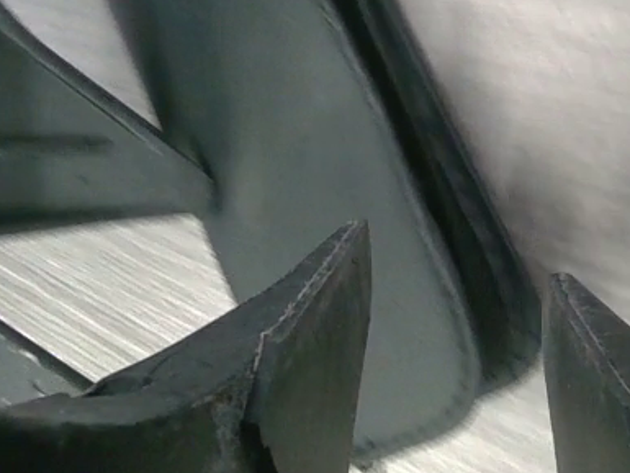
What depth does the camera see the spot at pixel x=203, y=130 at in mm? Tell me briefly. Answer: Approximately 238 mm.
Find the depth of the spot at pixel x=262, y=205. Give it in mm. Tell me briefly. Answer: It's 227 mm away.
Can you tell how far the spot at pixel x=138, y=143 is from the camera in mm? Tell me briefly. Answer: Its depth is about 226 mm.
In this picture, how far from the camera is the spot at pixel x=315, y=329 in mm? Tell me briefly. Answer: I'd say 109 mm.
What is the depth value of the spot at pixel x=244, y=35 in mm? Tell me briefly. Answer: Roughly 213 mm.
